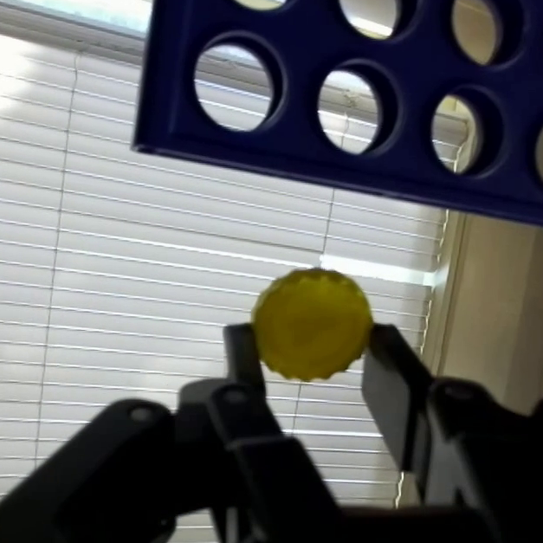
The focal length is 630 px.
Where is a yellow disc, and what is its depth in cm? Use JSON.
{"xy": [313, 317], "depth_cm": 15.6}
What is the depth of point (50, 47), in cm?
67.0
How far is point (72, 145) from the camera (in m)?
0.689
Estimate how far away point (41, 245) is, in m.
0.689
